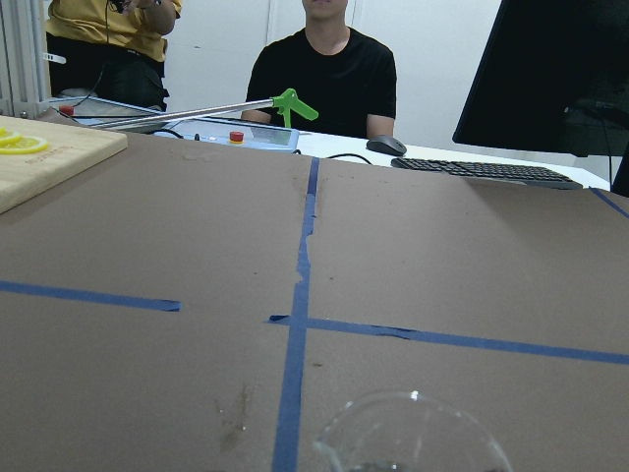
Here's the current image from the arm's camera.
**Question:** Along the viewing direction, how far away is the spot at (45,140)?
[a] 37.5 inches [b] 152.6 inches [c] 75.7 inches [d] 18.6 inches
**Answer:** d

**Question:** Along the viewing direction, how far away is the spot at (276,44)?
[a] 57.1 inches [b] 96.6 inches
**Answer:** a

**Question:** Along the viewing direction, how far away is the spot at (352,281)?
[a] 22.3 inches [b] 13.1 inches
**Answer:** b

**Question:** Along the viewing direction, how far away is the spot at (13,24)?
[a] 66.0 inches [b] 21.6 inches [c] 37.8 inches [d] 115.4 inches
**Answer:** b

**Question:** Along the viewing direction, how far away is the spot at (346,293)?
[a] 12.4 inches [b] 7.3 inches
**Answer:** a

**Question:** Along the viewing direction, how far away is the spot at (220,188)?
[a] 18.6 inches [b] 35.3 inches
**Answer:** a

